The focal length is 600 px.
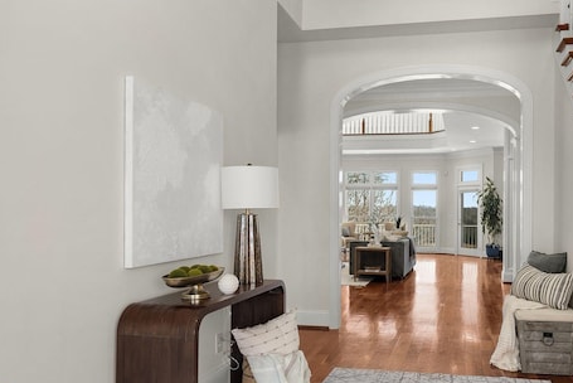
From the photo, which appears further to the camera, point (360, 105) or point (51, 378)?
point (360, 105)

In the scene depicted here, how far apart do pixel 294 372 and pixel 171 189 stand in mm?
1415

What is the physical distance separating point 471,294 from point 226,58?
5926mm

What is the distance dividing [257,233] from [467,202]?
12460 mm

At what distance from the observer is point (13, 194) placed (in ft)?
7.08

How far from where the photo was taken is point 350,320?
6592 mm

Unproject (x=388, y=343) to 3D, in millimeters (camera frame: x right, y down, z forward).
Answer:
(947, 1407, 5488)

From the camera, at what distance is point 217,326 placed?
4017mm

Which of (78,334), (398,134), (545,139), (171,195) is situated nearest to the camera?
(78,334)

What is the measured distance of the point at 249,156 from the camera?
4450 mm

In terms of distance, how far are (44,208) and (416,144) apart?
12.7 m

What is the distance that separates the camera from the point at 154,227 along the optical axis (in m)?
3.03

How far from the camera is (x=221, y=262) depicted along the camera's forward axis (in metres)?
3.98

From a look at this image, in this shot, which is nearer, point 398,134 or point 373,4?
point 373,4

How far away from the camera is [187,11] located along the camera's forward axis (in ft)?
11.4

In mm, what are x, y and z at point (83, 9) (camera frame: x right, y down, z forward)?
(-847, -762, 2564)

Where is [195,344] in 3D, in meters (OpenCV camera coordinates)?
(-0.40, 0.67, 2.63)

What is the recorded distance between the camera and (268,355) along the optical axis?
3.55 meters

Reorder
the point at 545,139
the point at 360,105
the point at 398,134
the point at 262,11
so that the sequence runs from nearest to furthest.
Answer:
the point at 262,11, the point at 545,139, the point at 360,105, the point at 398,134

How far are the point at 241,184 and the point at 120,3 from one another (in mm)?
1263

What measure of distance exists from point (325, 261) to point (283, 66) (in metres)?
2.12

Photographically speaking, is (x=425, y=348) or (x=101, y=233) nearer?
(x=101, y=233)

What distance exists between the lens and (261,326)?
3.67 metres
